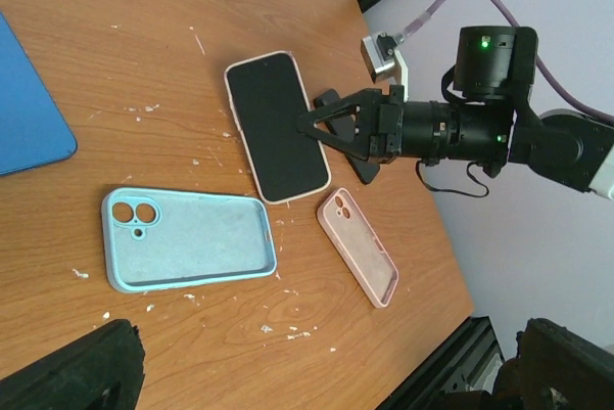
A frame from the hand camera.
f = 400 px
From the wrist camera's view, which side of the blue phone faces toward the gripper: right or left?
right
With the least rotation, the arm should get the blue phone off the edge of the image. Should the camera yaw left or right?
right
